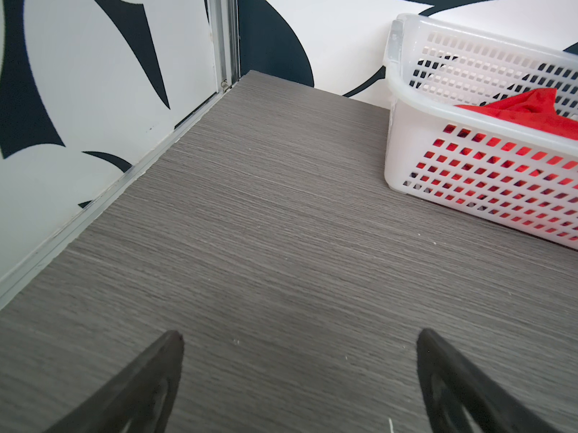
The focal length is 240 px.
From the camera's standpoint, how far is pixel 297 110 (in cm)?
34.0

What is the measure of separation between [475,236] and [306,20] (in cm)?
36.3

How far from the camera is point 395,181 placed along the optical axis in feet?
0.794

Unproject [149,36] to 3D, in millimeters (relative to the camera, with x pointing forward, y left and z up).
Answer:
(283, 164, 198)

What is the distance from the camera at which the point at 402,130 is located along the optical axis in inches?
7.62

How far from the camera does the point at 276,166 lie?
0.265 m

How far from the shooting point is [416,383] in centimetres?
15.4

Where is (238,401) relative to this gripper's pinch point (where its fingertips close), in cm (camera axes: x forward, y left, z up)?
(4.5, 3.0, -5.0)

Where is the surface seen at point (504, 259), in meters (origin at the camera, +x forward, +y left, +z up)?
(0.220, -0.202, -0.038)

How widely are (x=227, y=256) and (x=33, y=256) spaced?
0.192m

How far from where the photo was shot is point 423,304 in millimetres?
187

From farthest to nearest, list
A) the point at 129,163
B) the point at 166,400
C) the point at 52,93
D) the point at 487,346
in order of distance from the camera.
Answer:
the point at 129,163 → the point at 52,93 → the point at 487,346 → the point at 166,400

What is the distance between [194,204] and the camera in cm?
22.3

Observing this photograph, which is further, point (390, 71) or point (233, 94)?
point (233, 94)

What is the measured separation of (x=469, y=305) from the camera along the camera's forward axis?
0.190m

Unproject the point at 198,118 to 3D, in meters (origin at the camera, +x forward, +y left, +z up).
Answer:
(0.398, 0.149, 0.152)

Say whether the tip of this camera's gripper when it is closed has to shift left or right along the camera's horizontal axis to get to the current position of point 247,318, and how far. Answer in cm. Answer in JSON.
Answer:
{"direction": "left", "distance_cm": 3.1}

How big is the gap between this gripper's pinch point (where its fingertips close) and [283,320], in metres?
0.076

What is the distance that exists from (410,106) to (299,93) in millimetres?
238

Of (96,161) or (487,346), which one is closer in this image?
(487,346)

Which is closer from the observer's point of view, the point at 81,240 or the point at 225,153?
the point at 81,240

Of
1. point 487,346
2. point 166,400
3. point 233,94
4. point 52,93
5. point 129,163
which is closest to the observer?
point 166,400

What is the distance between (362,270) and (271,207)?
97mm

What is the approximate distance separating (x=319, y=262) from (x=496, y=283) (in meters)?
0.154

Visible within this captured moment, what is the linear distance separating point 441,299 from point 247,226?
0.167 meters

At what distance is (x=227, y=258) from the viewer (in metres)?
0.193

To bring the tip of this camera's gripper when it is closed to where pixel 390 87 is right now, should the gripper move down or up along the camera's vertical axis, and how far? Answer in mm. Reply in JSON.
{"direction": "up", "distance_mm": 137}
